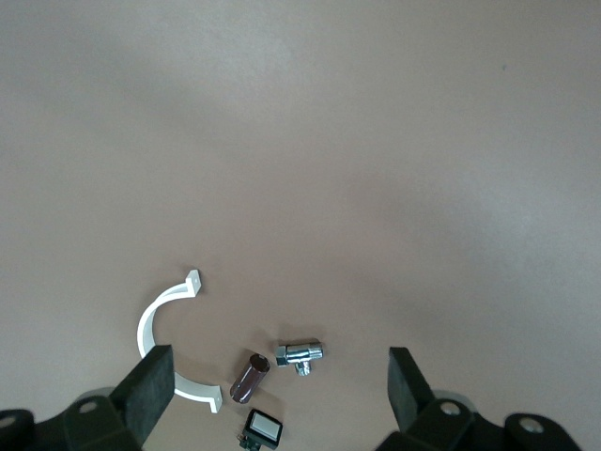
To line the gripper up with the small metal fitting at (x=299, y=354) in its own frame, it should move 0.004 meters right and 0.119 meters down.
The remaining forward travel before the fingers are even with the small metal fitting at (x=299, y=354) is 0.280 meters.
